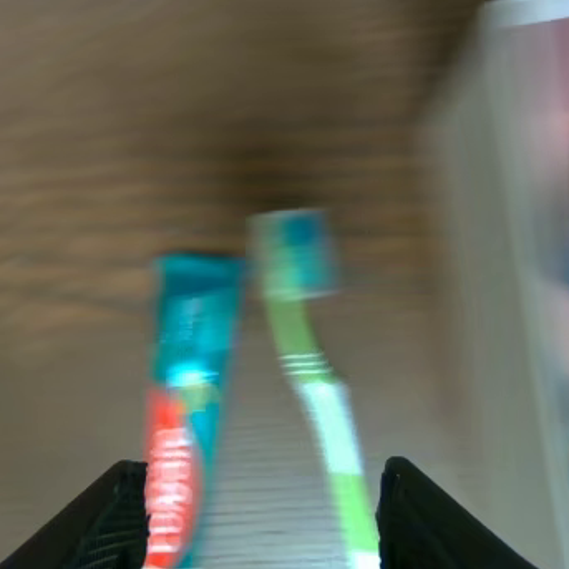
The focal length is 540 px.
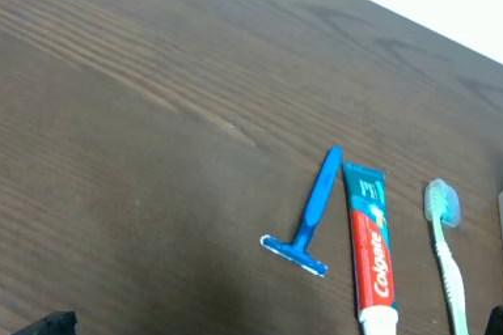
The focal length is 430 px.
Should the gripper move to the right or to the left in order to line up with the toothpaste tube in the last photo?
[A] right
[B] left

[A] right

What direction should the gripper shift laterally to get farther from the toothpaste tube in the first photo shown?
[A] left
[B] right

[B] right

